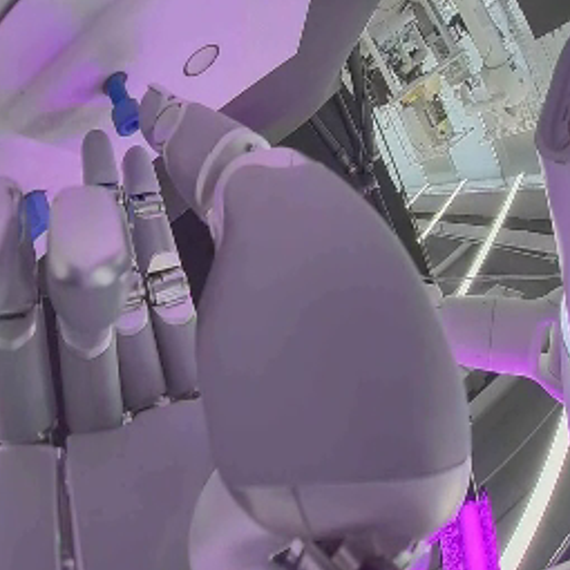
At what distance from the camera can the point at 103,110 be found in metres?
0.114

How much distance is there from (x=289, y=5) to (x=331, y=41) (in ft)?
0.474

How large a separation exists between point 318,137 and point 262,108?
15.95 inches

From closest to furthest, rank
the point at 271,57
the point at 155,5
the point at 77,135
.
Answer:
the point at 155,5
the point at 77,135
the point at 271,57

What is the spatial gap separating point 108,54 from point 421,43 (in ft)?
11.247

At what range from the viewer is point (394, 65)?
2.677m

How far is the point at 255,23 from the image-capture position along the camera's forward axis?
0.472 feet

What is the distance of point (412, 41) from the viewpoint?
2554mm

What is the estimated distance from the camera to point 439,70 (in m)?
2.533

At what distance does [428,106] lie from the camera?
2787mm

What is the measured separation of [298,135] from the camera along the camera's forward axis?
0.696 metres

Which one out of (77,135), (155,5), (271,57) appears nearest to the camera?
(155,5)

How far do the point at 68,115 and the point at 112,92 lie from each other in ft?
0.077

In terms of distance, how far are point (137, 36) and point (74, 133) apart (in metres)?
0.054

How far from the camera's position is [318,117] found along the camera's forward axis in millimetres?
673

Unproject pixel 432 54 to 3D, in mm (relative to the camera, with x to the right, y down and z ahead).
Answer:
(1616, -1785, 2572)

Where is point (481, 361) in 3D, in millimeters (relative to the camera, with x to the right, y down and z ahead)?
(294, 99, 410)

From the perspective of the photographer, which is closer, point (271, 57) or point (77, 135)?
point (77, 135)

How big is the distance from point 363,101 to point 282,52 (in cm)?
48.1

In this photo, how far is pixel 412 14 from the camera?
94.11 inches

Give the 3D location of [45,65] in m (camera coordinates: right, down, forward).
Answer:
(-0.079, -0.057, 0.067)
